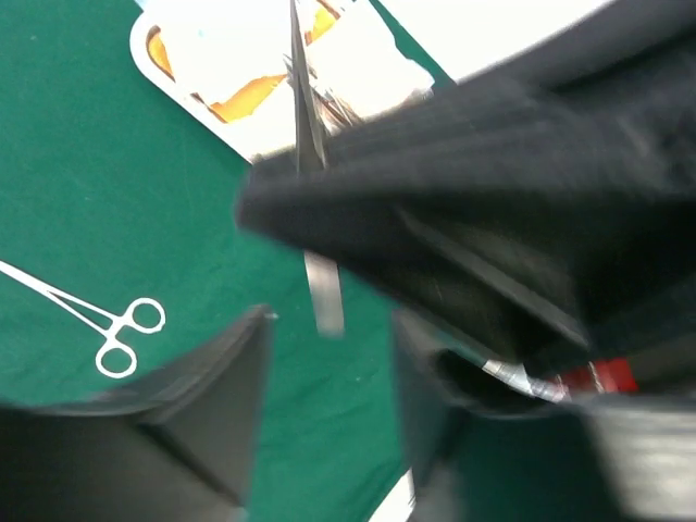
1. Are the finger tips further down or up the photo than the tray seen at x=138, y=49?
down
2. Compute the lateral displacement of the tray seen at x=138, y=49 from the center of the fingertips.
0.179 m to the left
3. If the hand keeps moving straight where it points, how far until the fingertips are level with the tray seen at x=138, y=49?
around 0.292 m
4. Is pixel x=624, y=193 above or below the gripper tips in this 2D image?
above
